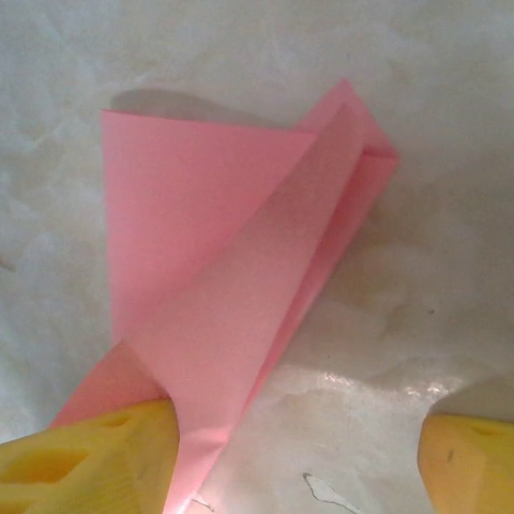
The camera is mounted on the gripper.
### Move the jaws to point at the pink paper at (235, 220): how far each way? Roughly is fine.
Left: 2 cm, up: 4 cm

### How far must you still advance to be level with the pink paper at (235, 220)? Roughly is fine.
2 cm

